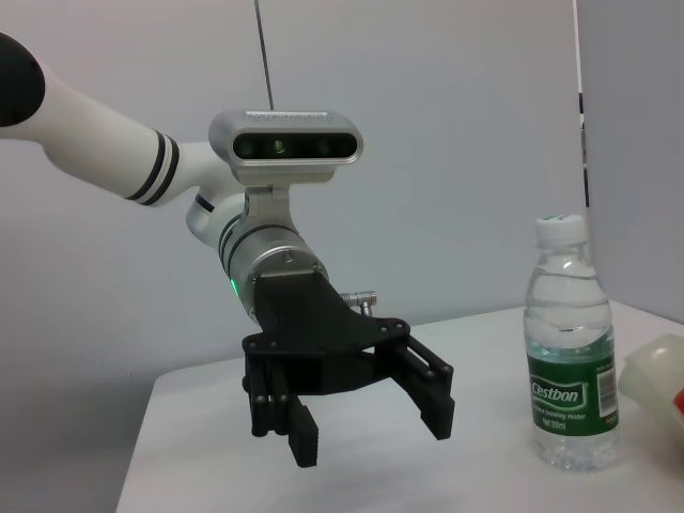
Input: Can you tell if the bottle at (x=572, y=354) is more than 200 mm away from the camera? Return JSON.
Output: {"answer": true}
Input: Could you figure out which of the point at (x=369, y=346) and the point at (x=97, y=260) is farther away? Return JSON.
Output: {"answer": "point at (x=97, y=260)"}
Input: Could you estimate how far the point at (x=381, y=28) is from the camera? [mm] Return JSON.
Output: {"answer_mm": 816}
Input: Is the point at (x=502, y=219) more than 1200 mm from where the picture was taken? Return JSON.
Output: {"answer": false}
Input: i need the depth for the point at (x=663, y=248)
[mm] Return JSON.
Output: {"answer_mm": 759}
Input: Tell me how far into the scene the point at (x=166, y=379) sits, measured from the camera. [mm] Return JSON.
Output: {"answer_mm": 778}
